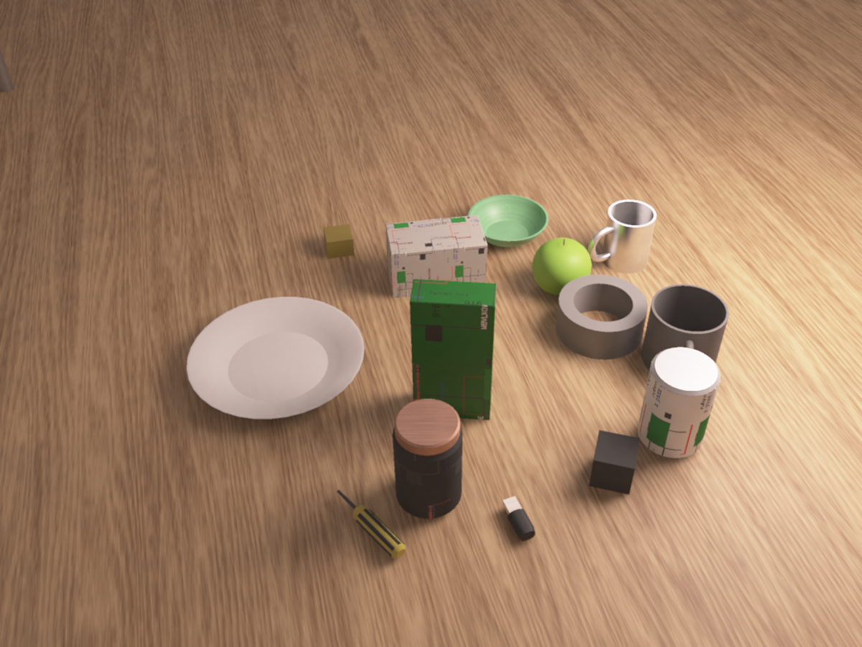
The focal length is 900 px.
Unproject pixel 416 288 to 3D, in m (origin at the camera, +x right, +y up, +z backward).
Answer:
(-0.015, 0.038, -0.970)

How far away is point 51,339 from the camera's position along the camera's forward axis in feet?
3.88

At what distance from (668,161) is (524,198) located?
298 mm

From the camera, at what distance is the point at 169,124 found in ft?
5.25

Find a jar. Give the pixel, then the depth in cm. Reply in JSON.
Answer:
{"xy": [427, 458], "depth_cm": 89.3}

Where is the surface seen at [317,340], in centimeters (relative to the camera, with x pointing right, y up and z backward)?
(-14.7, -2.2, -116.8)

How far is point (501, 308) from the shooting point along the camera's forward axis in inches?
47.91

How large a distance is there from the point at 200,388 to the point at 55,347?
235 mm

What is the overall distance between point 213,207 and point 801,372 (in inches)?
34.88

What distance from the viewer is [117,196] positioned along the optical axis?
143.2cm

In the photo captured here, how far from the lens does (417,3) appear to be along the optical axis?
1989 mm

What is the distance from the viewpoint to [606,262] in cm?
127.9

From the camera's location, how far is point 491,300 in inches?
37.57

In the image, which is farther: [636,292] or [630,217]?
[630,217]

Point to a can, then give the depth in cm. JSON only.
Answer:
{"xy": [678, 402], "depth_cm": 95.6}

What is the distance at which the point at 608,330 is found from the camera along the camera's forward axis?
3.644 feet

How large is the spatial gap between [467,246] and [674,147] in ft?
1.72

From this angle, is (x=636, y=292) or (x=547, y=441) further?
(x=636, y=292)

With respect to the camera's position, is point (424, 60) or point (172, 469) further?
point (424, 60)
